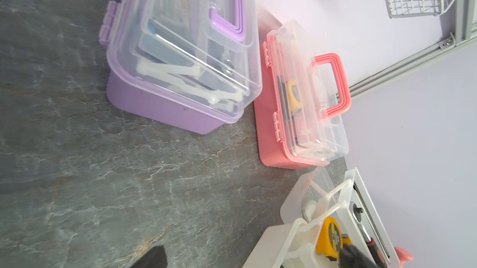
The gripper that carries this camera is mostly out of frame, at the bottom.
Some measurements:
To be level with the lid at (x=311, y=86), the gripper must still advance 31 cm.
Measured sideways from the fingers, the position of the lid at (x=311, y=86) is 12 cm right.
For the fingers to point right at the lid at (x=311, y=86), the wrist-cam view says move up.
